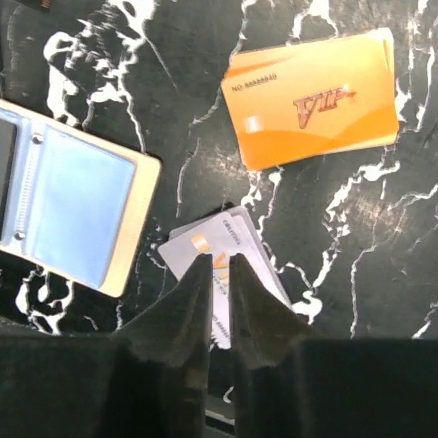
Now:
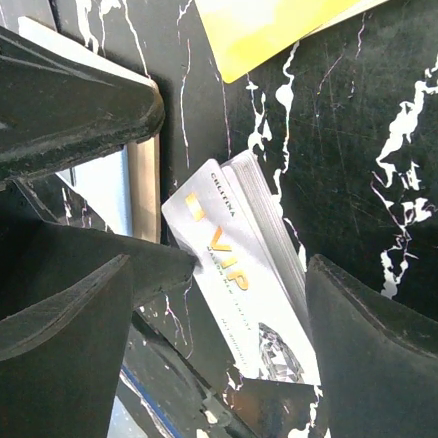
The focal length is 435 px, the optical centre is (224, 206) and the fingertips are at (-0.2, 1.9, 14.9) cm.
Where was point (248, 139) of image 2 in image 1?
[241, 199]
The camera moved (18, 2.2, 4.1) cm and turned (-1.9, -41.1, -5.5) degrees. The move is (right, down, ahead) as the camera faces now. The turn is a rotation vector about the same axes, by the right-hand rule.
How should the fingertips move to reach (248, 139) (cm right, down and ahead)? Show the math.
Match in image 1: (241, 199)
Lens distortion: small
Corrected for the turn = (241, 199) rotated by (1.9, 41.1, 5.5) degrees = (636, 200)
Disparity in x = 636 - 248 = 388 px
Pixels from centre = 636 - 224 = 412 px
Depth = (focal length · move right - pixels from centre · move ahead) / disparity = (435 · 18 - 412 · 4.1) / 388 = (7830 - 1689.2) / 388 = 6140.8 / 388 = 15.8 cm
Right of the camera = (x - centre x) · depth / focal length = (248 - 224) · 15.8 / 435 = 0.9 cm
Down from the camera = (y - centre y) · depth / focal length = (139 - 206) · 15.8 / 435 = -2.4 cm
From the fingertips = (right, down, depth) - fingertips = (0.9, -2.4, 15.8) - (-0.2, 1.9, 14.9) = (1.1, -4.3, 0.9) cm
If I closed now, would that point be between the fingertips? no
